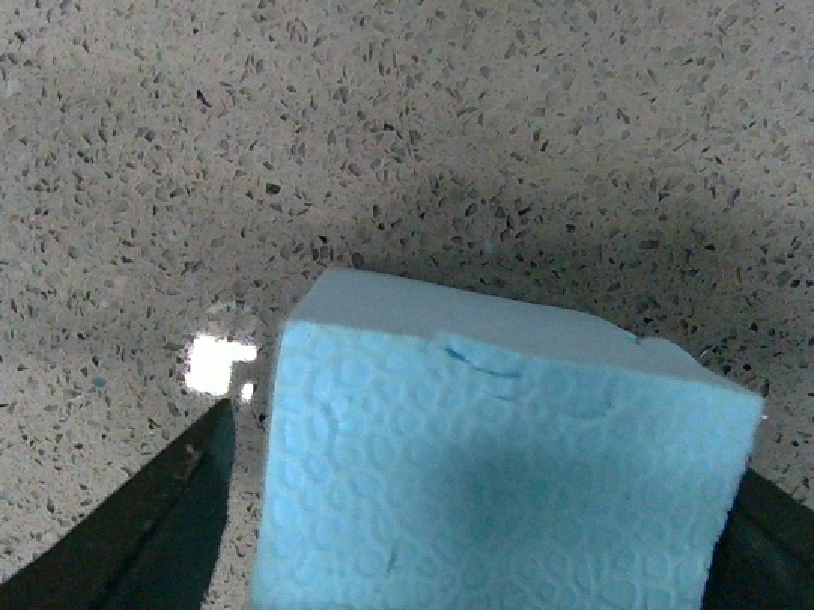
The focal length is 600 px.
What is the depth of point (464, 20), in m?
0.124
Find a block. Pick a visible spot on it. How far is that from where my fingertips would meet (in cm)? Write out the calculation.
Where the fingertips would meet: pixel (419, 414), depth ≈ 10.0 cm
Block: pixel (494, 464), depth ≈ 7.0 cm
Forward = object depth - fingertip depth = 7.0 - 10.0 = -3.0 cm
Right of the fingertips ≈ 0.6 cm
Down from the fingertips ≈ -0.1 cm
Straight-line distance = √(forward² + right² + down²) = √((-3.0)² + 0.6² + (-0.1)²) = 3.1 cm
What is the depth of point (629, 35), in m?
0.122
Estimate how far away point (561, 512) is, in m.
0.070
